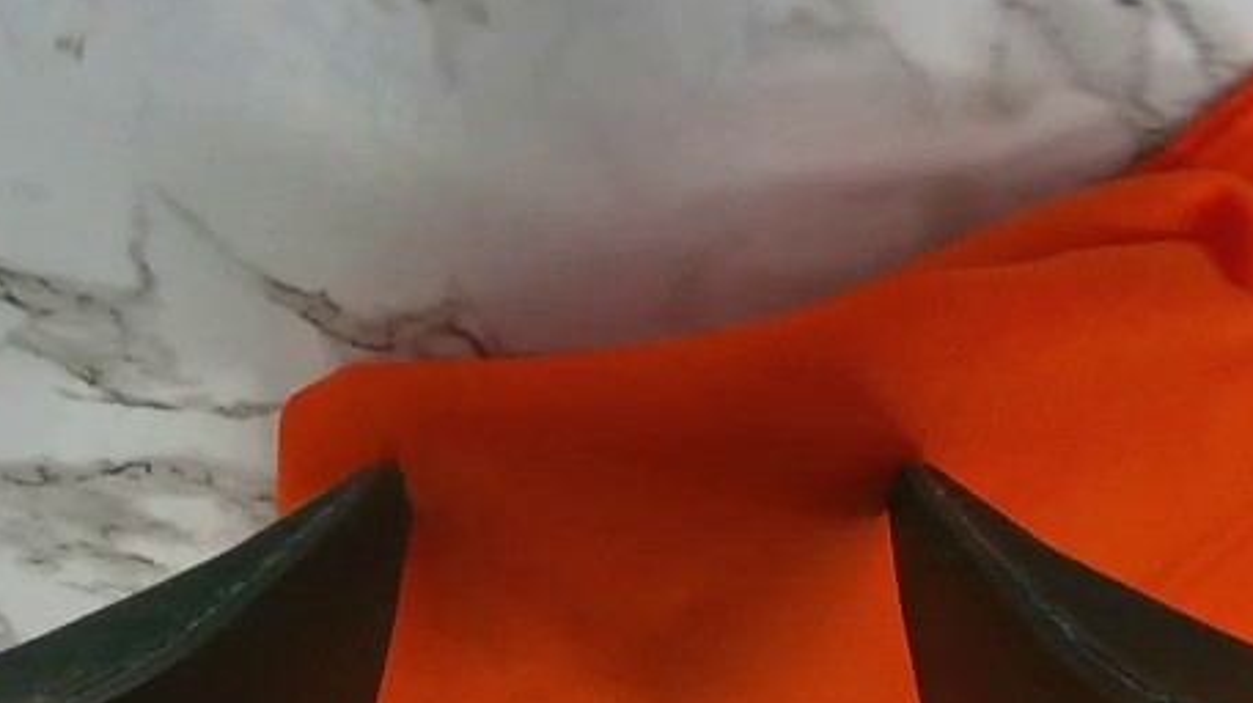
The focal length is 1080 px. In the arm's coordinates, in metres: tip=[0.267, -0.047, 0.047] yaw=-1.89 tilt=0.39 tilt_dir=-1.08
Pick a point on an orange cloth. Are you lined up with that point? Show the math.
Orange cloth: at (710, 619)
Going straight down, the gripper lands at: (643, 485)
Offset right in the picture ≈ 0.008 m
Offset up in the picture ≈ -0.021 m
Picture right, in the arm's axes = (cos(yaw), sin(yaw)) = (cos(-1.89), sin(-1.89)) = (-0.314, -0.949)
Picture up, in the arm's axes = (-sin(yaw), cos(yaw)) = (0.949, -0.314)
Move = offset right × picture right + offset up × picture up = 0.008 × (-0.314, -0.949) + (-0.021) × (0.949, -0.314) = (-0.022, -0.001) m
New position = tip + move = (0.267, -0.047) + (-0.022, -0.001) = (0.245, -0.048) m
Length of the move = √((-0.022)² + (-0.001)²) = 0.022 m
Lined up (within 0.02 m)? 0.022 ≥ 0.02, so no
